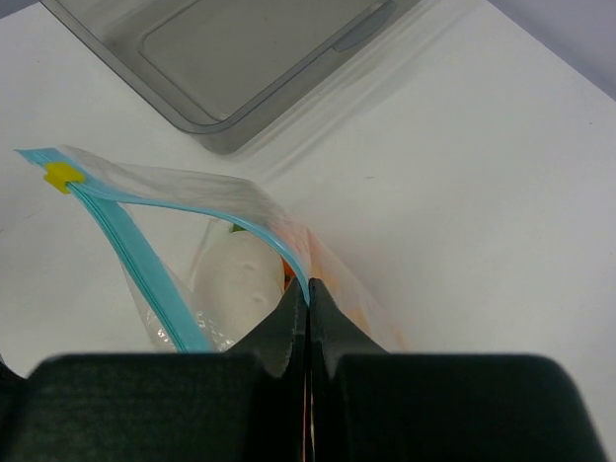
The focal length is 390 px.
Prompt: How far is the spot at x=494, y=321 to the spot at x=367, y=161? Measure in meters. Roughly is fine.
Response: ~0.21 m

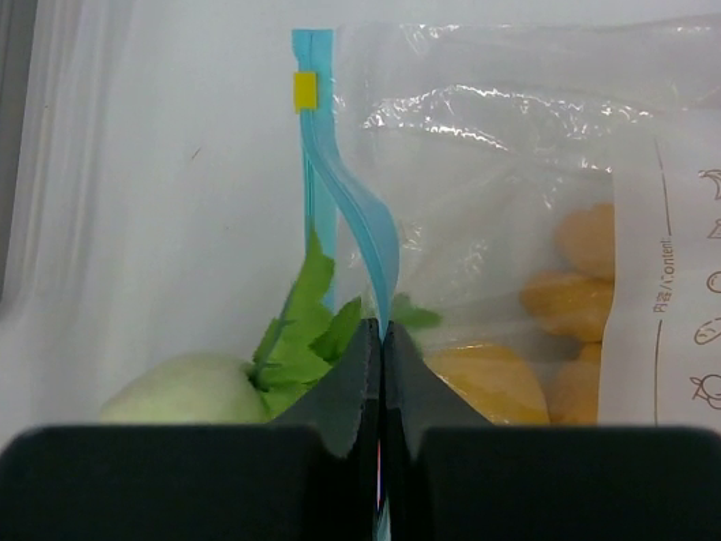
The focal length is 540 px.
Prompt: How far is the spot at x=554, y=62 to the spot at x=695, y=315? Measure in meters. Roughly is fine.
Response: ~0.14 m

